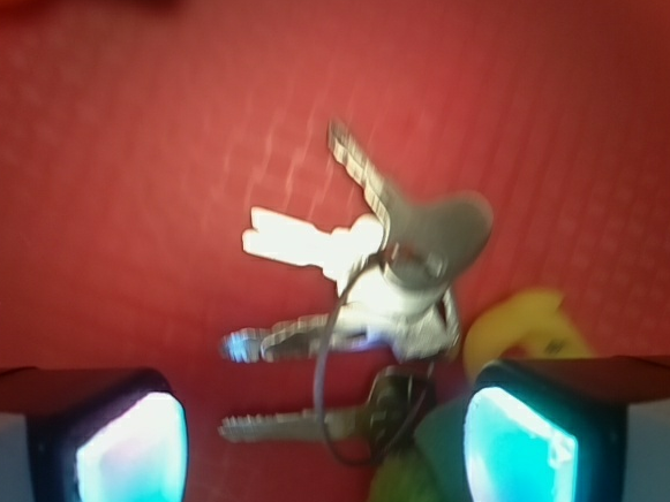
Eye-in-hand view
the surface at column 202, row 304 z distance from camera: 0.103 m
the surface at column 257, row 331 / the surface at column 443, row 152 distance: 0.076 m
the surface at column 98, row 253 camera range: 0.098 m
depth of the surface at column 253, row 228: 0.106 m
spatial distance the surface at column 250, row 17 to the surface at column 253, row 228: 0.060 m
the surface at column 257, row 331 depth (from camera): 0.107 m
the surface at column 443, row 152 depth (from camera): 0.115 m
